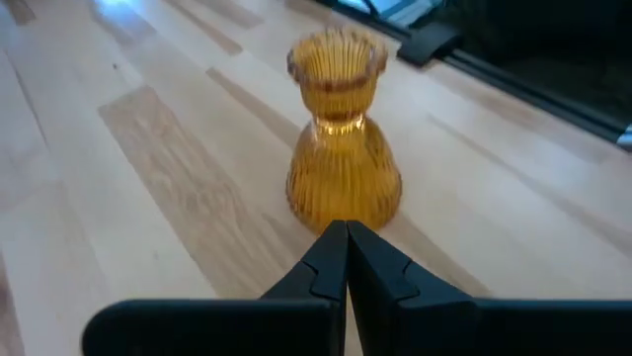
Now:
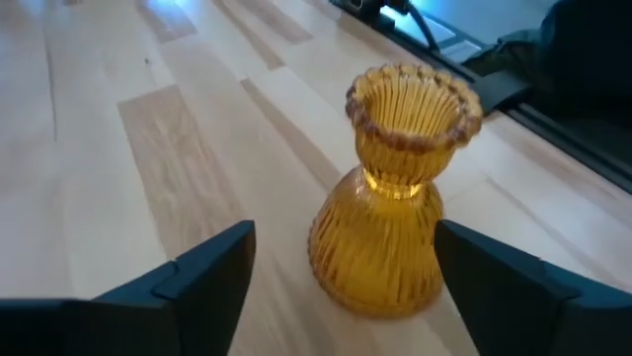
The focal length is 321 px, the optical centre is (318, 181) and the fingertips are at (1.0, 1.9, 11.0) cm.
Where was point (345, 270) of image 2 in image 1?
[316, 205]
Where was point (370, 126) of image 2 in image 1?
[306, 79]
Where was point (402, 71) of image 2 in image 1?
[327, 32]
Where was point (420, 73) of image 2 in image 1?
[341, 31]
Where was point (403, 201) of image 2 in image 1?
[348, 136]
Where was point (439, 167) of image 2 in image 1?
[368, 101]
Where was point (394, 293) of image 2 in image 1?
[358, 214]
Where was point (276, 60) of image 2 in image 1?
[235, 47]
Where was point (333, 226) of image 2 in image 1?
[300, 174]
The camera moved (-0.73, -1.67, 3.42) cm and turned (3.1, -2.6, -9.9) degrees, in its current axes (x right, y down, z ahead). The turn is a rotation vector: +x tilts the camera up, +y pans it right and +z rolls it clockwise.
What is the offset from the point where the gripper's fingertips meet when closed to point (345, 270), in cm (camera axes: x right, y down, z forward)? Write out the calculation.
Same point in image 1: (316, 205)
Lens distortion: small
Corrected for the turn = (316, 205) rotated by (-3.1, 2.6, 9.9) degrees = (325, 223)
Parallax in y = 223 - 270 = -47 px
Pixels from centre = 223 - 181 = 42 px
Depth = (focal length * move down - pixels from centre * move ahead) / parallax = (321 * (-1.67) - 42 * 3.42) / (-47) = (-536.07 - 143.64) / (-47) = -679.71 / (-47) = 14.5 cm
Right of the camera = (x - centre x) * depth / focal length = (345 - 318) * 14.5 / 321 = 1.2 cm
Down from the camera = (y - centre y) * depth / focal length = (270 - 181) * 14.5 / 321 = 4.0 cm
Offset = (right, down, depth) - fingertips = (1.2, 4.0, 14.5) - (1.0, 1.9, 11.0) = (0.2, 2.1, 3.5) cm
Would closing now pinch that exact spot? no
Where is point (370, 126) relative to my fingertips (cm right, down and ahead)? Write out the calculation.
Same point in image 1: (306, 79)
Lens distortion: small
Corrected for the turn = (306, 79) rotated by (-3.1, 2.6, 9.9) degrees = (337, 98)
Parallax in x = 337 - 370 = -33 px
Pixels from centre = 337 - 318 = 19 px
Depth = (focal length * move right - pixels from centre * move ahead) / parallax = (321 * (-0.73) - 19 * 3.42) / (-33) = (-234.33 - 64.98) / (-33) = -299.31 / (-33) = 9.1 cm
Right of the camera = (x - centre x) * depth / focal length = (370 - 318) * 9.1 / 321 = 1.5 cm
Down from the camera = (y - centre y) * depth / focal length = (126 - 181) * 9.1 / 321 = -1.6 cm
Offset = (right, down, depth) - fingertips = (1.5, -1.6, 9.1) - (1.0, 1.9, 11.0) = (0.5, -3.5, -1.9) cm
Would closing now pinch that exact spot? no
